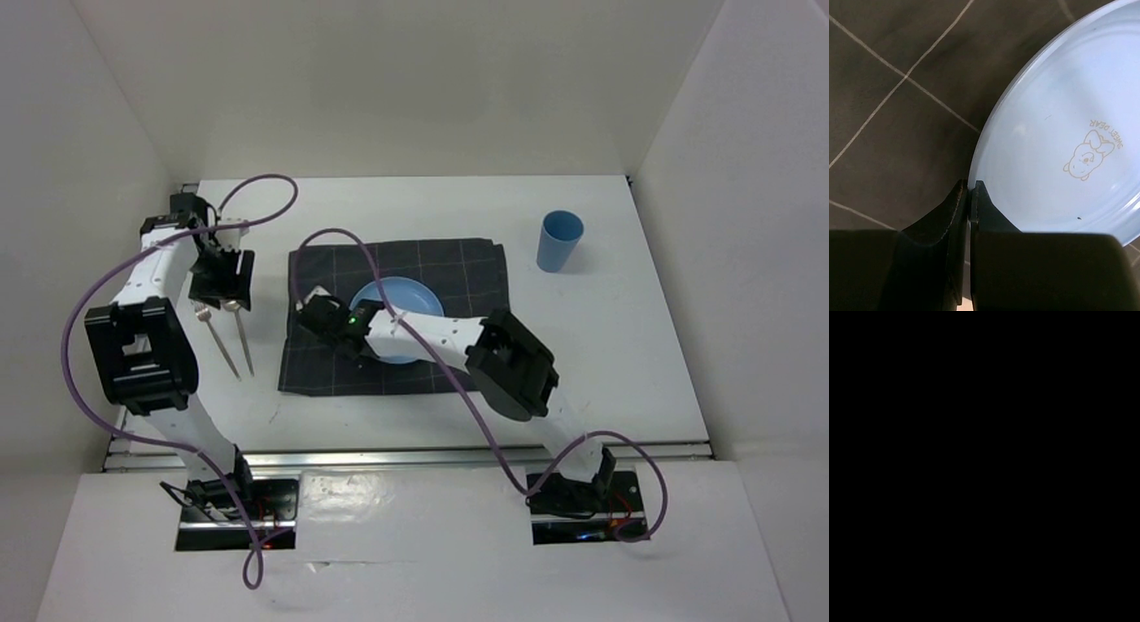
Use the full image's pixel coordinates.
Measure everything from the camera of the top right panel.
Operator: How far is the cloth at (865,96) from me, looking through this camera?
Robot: 138 mm.
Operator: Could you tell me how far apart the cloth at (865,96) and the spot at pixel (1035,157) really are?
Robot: 114 mm.
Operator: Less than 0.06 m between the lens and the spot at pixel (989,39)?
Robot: No.
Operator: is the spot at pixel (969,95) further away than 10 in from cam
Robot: No.
